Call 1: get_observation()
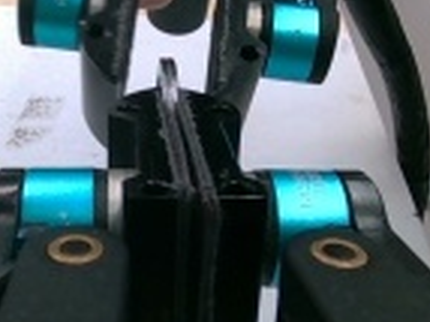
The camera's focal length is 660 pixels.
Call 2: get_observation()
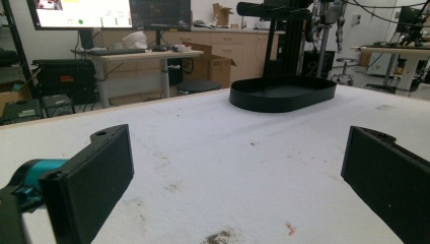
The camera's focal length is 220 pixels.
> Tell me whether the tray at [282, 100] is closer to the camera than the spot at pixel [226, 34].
Yes
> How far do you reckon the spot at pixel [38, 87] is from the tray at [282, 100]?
2570 mm
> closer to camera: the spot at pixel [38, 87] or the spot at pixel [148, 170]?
The spot at pixel [148, 170]
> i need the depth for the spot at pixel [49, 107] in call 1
393 mm
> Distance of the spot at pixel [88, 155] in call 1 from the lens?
363 mm
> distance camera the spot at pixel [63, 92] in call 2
2226 mm
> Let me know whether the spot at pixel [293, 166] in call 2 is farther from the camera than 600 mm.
No
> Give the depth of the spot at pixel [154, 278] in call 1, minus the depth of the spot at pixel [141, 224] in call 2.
-86 mm
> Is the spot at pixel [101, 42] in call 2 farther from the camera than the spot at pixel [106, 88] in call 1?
Yes
